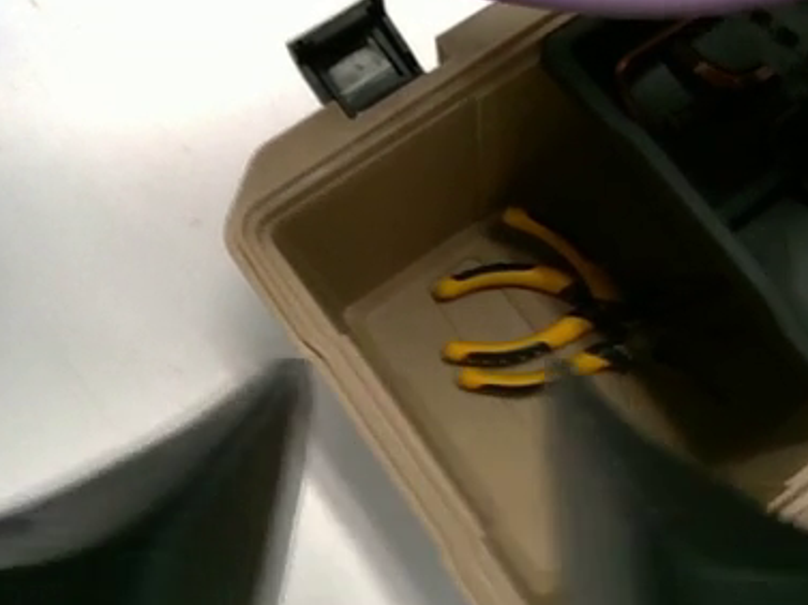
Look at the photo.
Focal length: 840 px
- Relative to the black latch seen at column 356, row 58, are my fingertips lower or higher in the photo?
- Lower.
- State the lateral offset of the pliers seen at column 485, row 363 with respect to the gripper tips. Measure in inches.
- Right: 0.8 in.
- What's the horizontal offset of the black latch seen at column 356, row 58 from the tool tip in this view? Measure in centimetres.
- Left: 4.4 cm.
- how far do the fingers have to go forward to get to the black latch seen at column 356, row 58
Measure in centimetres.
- 25.2 cm.
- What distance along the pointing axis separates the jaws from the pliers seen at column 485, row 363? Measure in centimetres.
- 18.7 cm.
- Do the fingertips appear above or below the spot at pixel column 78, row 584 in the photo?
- Above.
